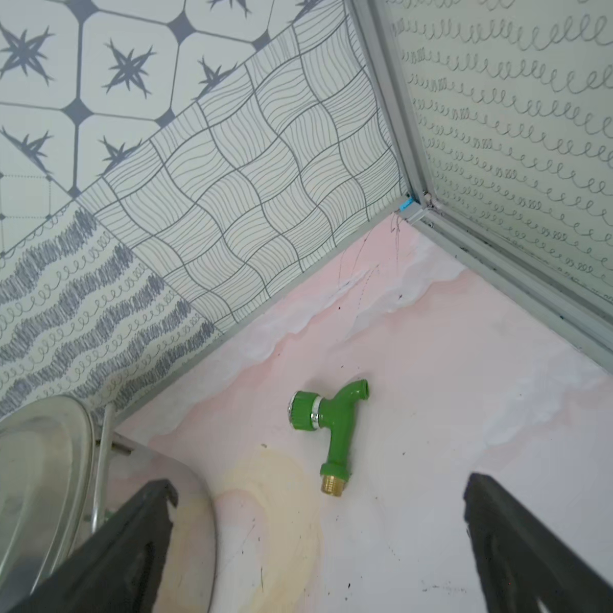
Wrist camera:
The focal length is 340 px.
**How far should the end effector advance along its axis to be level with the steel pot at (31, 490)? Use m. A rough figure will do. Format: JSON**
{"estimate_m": 0.11}

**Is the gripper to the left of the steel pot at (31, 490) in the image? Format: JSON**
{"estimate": false}

